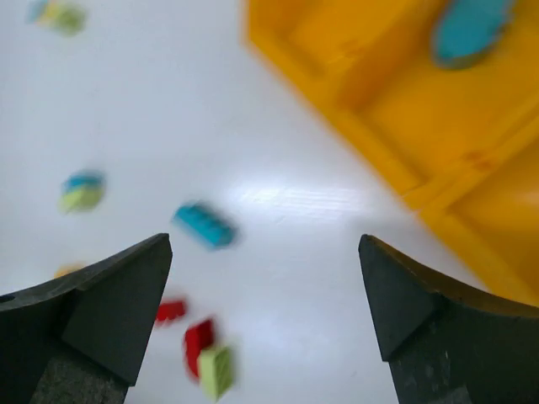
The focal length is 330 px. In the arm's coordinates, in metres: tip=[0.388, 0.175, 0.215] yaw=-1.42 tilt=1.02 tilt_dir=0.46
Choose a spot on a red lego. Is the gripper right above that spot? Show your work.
Red lego: pixel (199, 336)
Spot straight below the gripper: (360, 233)
Offset right in the picture: about -0.171 m
Offset up in the picture: about -0.116 m
Picture right, in the arm's axes = (cos(yaw), sin(yaw)) = (cos(-1.42), sin(-1.42)) = (0.150, -0.989)
Picture up, in the arm's axes = (-sin(yaw), cos(yaw)) = (0.989, 0.150)
Move = offset right * picture right + offset up * picture up = -0.171 * (0.150, -0.989) + (-0.116) * (0.989, 0.150) = (-0.140, 0.152) m
Goal = tip + move = (0.388, 0.175) + (-0.140, 0.152) = (0.248, 0.327) m
Distance to move = sqrt((-0.140)^2 + 0.152^2) = 0.207 m
Lined up (within 0.02 m)? 0.207 >= 0.02, so no
